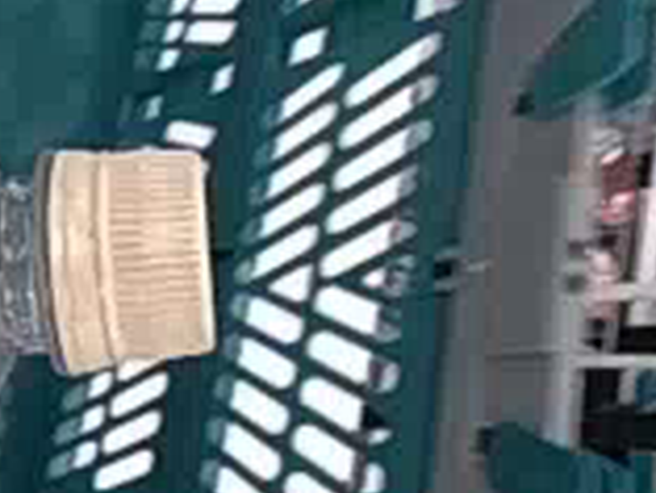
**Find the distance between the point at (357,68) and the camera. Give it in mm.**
That's 286 mm.

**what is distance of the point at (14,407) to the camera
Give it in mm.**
356 mm, roughly.

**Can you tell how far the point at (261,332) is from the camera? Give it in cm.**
Maybe 28.2 cm.

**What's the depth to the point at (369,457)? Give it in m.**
Somewhere near 0.236 m.

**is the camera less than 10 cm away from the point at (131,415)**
No.

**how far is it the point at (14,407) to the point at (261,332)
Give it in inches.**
It comes to 5.3 in.

